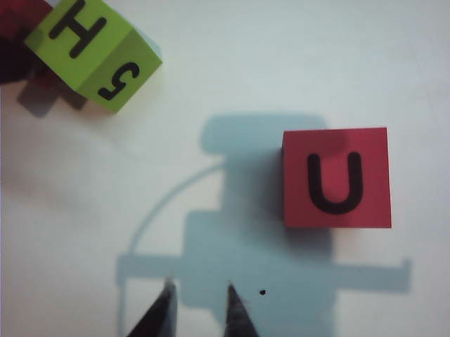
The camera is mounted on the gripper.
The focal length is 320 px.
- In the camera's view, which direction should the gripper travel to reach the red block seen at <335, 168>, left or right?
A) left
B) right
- B
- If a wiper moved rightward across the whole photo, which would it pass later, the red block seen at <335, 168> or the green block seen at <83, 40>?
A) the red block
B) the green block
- A
